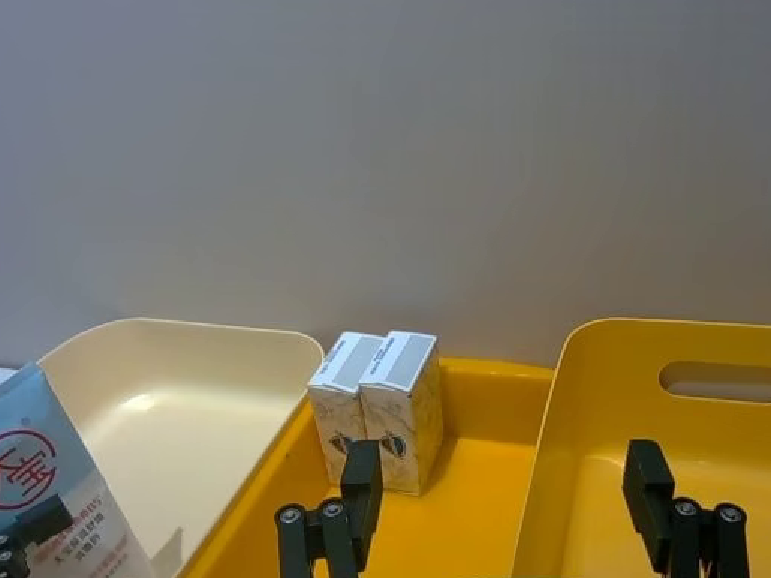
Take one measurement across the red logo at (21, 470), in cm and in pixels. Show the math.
Real span ≈ 3.7 cm
Endpoints: (21, 430), (21, 508)
Apparent span = 508 - 430 = 78 px
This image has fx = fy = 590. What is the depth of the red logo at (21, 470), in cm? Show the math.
Depth = focal length * real span / apparent span = 590 * 3.7 / 78 = 28.0 cm
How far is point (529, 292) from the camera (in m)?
0.396
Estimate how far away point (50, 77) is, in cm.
39.6
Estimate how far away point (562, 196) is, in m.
0.348
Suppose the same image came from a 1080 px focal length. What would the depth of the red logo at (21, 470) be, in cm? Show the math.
Depth = focal length * real span / apparent span = 1080 * 3.7 / 78 = 51.2 cm
